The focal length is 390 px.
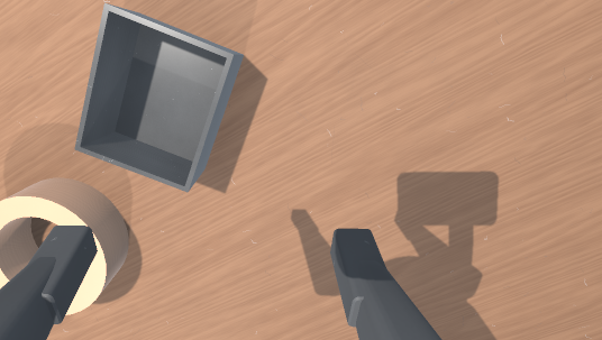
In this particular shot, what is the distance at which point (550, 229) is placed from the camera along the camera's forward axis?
1.144 feet

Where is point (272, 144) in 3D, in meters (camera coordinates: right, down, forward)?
(-0.026, -0.020, 0.319)

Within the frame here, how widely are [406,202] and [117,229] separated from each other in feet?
0.81

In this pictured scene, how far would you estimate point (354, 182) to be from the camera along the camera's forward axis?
0.33 m

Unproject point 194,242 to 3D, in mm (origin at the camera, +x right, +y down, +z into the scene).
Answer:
(-98, 67, 340)

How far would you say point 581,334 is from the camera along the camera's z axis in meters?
0.38

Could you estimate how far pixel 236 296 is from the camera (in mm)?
357

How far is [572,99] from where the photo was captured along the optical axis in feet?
1.05

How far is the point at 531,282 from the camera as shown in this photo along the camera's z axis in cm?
36.2

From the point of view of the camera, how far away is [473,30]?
303mm

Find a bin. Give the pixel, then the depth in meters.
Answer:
(155, 98), 0.302 meters

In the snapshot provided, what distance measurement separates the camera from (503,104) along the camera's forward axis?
0.32 metres
